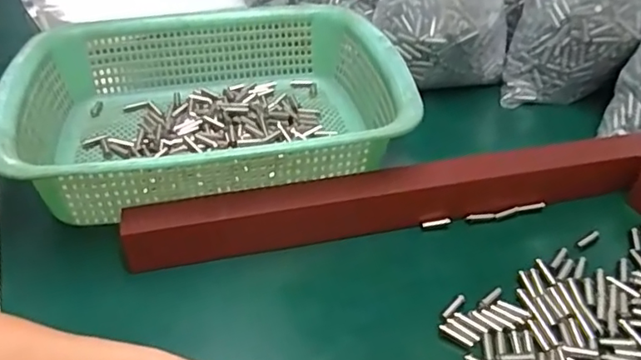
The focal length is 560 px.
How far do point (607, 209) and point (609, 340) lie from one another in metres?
0.127

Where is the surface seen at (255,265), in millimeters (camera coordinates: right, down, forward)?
(-46, 59, 389)

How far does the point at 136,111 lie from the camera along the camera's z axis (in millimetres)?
504

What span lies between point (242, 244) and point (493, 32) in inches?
12.28

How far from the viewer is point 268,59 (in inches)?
21.43

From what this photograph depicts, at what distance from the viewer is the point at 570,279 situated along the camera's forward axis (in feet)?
1.229

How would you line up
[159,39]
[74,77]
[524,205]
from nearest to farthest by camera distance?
1. [524,205]
2. [74,77]
3. [159,39]

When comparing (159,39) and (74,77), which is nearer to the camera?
(74,77)

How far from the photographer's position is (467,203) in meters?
0.417

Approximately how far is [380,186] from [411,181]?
0.023 m

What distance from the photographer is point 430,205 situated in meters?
0.409

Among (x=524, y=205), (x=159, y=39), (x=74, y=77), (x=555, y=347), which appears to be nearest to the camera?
(x=555, y=347)

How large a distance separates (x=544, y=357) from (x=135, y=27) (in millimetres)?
421

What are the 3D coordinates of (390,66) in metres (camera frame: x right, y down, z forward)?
(0.055, -0.090, 0.440)

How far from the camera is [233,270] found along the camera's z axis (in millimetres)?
387

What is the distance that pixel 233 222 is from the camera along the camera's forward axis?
1.214 ft

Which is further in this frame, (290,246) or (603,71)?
(603,71)

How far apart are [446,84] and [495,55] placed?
0.054 m

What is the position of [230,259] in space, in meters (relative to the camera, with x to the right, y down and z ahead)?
(-0.063, 0.055, 0.390)

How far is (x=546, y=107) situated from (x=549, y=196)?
0.154 meters

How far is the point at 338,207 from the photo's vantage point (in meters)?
0.386

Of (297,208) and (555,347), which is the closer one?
(555,347)

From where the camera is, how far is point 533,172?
414mm
